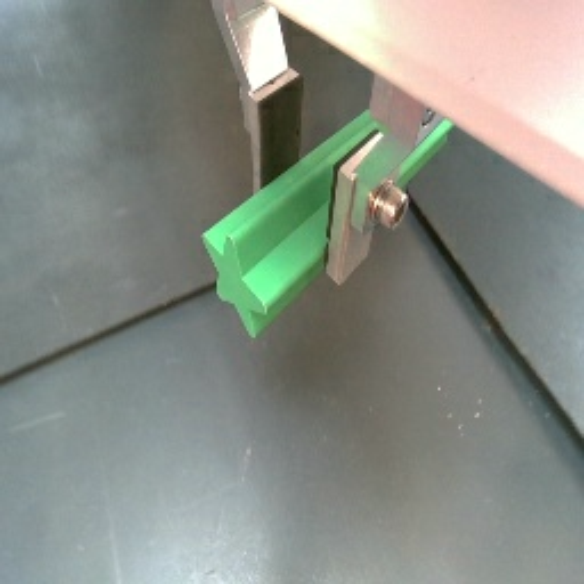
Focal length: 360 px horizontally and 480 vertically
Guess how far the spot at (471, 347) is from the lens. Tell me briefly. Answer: I'd estimate 236 mm.
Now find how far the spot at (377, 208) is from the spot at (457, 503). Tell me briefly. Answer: It's about 147 mm.
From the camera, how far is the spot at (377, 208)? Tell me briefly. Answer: Approximately 115 mm.
